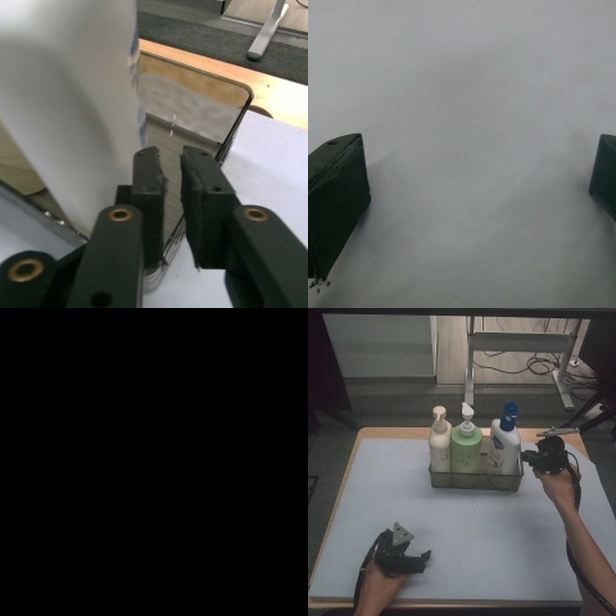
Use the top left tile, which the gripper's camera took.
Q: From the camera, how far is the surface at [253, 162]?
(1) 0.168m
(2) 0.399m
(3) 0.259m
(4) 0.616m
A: (3) 0.259m
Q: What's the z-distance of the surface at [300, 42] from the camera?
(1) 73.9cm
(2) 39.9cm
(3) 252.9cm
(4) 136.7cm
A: (4) 136.7cm
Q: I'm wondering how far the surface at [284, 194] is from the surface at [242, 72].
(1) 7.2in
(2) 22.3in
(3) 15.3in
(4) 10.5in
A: (1) 7.2in
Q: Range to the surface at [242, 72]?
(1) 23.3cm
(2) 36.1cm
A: (2) 36.1cm
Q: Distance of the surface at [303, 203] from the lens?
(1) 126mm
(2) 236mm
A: (2) 236mm
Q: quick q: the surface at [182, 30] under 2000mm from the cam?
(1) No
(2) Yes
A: (2) Yes
